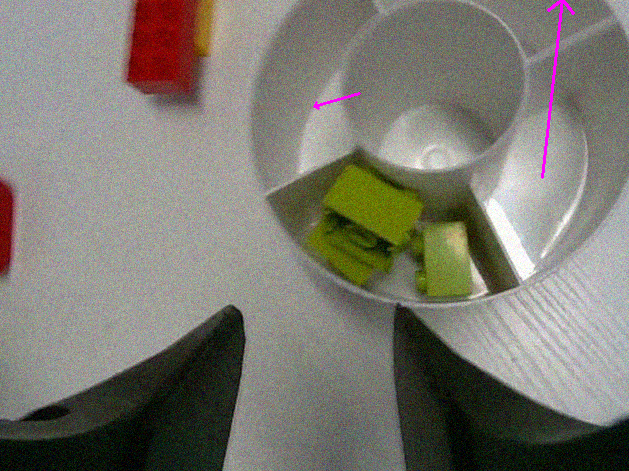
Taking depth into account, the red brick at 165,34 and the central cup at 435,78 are 15.7 cm apart.
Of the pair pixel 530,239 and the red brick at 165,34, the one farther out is the red brick at 165,34.
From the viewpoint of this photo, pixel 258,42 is 33.0 cm away.
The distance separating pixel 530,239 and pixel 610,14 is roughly 10.5 cm.
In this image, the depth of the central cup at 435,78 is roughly 22.8 cm.
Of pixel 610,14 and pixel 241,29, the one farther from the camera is pixel 241,29.
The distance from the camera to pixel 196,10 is 31.4 cm.
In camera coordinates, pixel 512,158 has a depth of 25.9 cm.
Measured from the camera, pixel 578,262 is 26.7 cm away.
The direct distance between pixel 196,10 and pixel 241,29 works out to 3.0 cm.
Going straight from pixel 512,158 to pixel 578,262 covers 6.5 cm.
